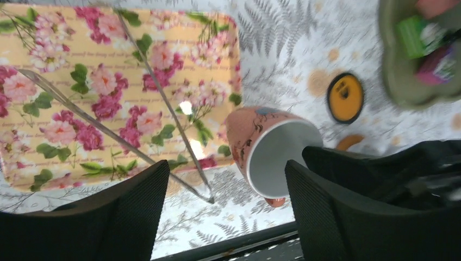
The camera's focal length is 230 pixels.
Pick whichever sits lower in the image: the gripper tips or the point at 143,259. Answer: the point at 143,259
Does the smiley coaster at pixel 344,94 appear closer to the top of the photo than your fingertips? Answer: yes
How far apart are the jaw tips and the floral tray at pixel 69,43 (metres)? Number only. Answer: 0.267
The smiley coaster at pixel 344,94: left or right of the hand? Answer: right
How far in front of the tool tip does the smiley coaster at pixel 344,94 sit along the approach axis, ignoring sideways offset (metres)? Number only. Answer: 0.233
